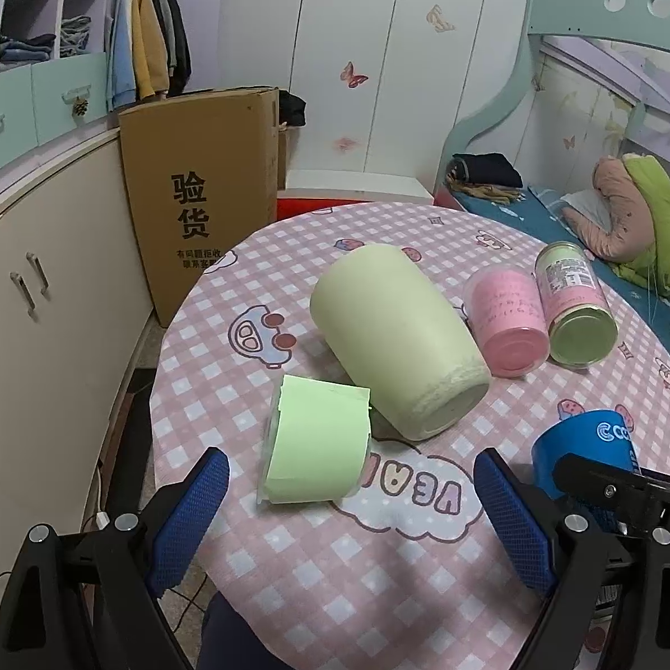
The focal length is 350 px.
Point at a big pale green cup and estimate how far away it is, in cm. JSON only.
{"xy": [396, 339], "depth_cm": 17.4}
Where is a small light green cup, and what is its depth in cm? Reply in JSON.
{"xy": [315, 440], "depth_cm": 13.9}
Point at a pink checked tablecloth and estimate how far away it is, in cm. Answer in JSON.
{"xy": [407, 586], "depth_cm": 14.4}
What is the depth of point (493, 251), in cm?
40.2
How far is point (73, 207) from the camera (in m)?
0.568
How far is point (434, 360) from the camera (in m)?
0.165
